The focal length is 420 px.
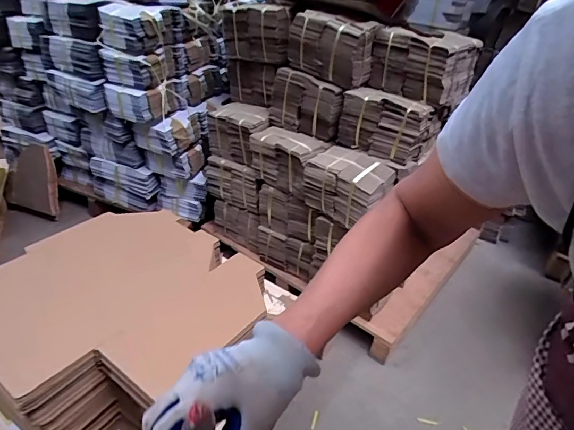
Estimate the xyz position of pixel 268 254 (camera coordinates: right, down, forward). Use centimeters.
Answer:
(-7.4, 15.4, 163.0)

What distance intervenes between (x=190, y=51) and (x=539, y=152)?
1.678 metres

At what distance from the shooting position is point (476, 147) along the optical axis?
1.020 feet

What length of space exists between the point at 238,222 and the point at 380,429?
896mm

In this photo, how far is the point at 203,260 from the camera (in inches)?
45.76

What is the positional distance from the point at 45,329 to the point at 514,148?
1072mm

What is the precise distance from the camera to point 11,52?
65.11 inches

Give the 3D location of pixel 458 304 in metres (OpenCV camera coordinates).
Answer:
(0.784, 0.408, 1.918)

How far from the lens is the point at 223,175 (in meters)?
1.660

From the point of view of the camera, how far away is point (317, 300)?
0.372 metres

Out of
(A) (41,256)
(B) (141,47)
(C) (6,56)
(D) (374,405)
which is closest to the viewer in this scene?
(A) (41,256)

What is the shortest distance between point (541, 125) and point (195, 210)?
1.663 meters

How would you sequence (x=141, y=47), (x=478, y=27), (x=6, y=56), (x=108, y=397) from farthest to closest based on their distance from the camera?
1. (x=478, y=27)
2. (x=6, y=56)
3. (x=141, y=47)
4. (x=108, y=397)

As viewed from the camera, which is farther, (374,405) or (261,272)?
(374,405)

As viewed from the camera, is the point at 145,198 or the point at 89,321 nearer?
the point at 89,321

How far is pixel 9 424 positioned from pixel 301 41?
131.6 centimetres

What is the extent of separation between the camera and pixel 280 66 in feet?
4.833

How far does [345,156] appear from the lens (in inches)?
50.48

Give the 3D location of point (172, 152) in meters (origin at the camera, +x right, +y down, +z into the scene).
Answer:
(-0.442, -0.241, 1.615)

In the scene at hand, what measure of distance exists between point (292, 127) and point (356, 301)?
3.791 feet

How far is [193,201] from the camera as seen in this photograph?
1.786 meters

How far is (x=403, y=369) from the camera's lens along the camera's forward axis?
58.46 inches

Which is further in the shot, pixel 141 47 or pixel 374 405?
pixel 141 47
